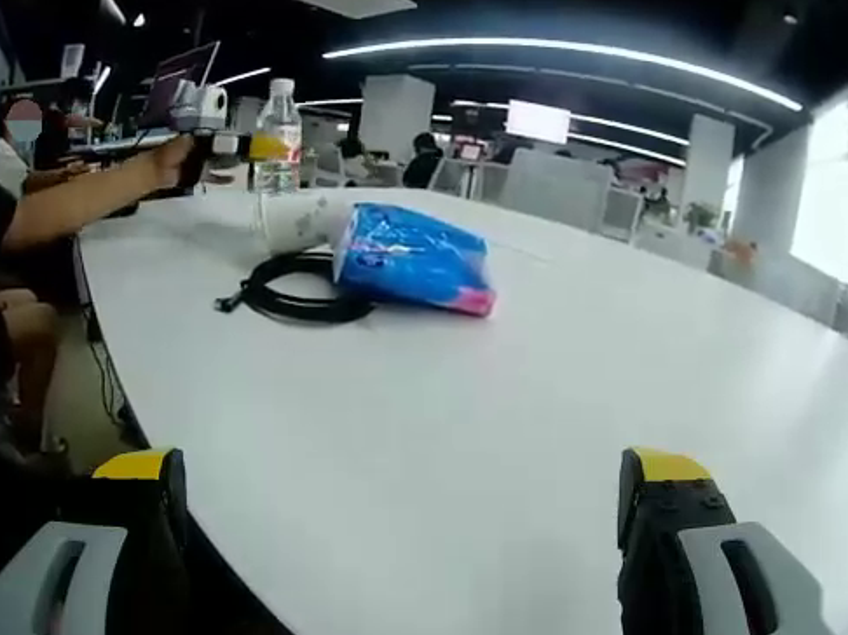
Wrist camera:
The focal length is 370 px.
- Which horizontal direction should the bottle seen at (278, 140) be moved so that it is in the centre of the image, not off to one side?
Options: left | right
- right
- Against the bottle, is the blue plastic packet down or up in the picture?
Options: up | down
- down
